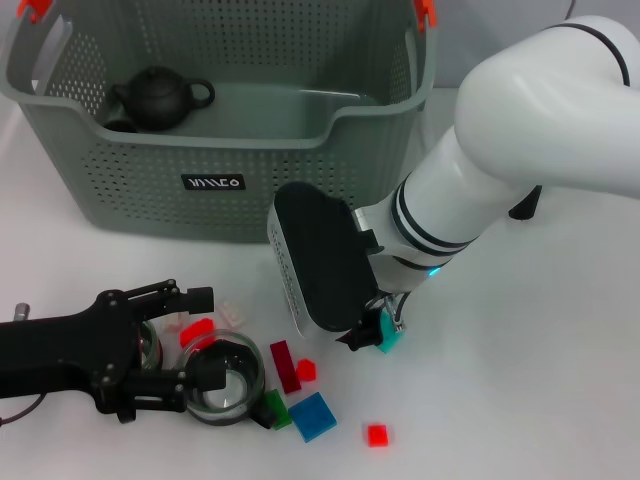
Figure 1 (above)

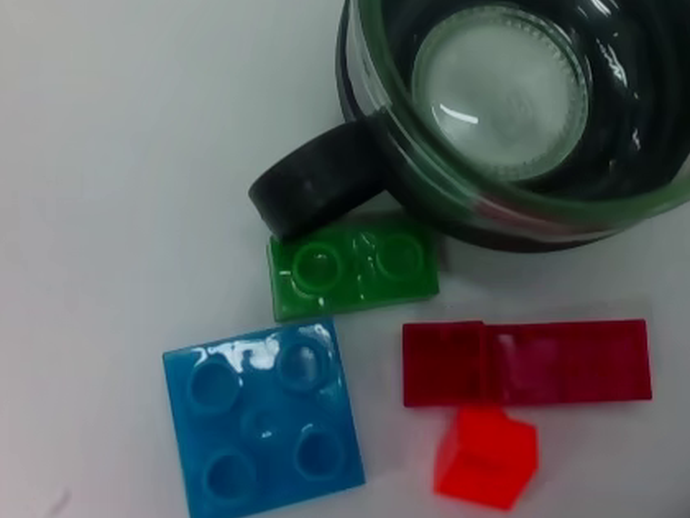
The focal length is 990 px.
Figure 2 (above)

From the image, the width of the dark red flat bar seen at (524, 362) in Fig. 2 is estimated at 1.6 centimetres.
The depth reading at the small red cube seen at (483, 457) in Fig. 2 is 18.6 centimetres.
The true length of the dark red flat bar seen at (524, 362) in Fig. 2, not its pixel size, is 4.9 centimetres.
